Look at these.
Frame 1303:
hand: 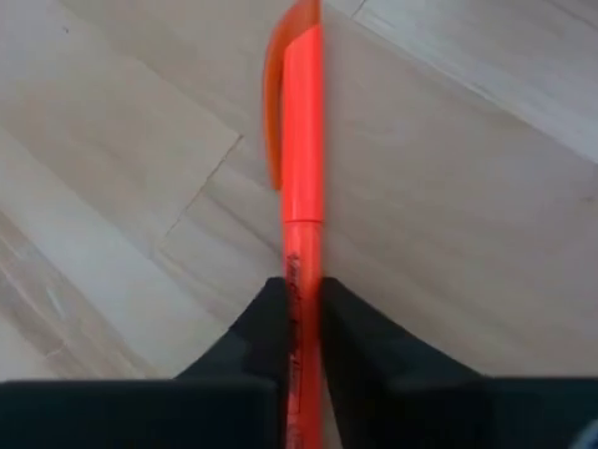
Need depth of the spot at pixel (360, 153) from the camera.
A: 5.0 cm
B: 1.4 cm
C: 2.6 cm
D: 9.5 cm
D
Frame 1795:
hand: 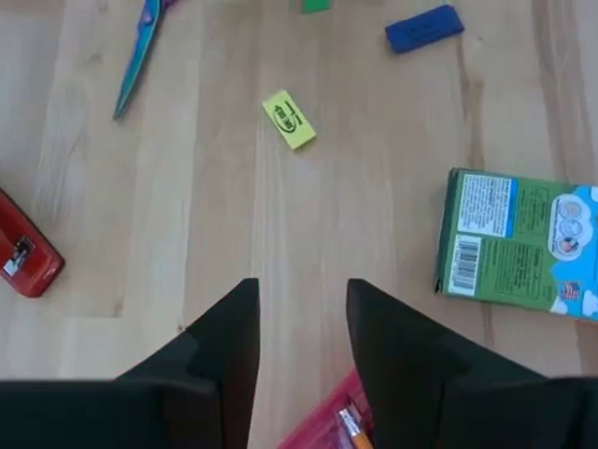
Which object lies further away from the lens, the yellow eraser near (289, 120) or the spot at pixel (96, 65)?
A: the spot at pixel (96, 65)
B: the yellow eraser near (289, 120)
A
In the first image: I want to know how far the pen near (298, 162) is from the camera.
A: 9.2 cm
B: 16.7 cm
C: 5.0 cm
A
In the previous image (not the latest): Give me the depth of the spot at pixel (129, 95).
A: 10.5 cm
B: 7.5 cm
A
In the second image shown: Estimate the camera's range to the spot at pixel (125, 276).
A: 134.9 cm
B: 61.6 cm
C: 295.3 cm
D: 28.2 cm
D
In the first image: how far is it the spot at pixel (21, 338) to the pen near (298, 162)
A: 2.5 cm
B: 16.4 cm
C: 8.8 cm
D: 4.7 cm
C
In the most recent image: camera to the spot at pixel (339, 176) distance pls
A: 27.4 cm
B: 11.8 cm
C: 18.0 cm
A
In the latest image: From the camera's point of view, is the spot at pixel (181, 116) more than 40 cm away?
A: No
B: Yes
A
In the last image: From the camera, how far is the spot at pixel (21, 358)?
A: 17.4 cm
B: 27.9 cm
B
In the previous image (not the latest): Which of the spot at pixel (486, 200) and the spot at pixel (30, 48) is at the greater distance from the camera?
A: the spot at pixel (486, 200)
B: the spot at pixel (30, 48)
B
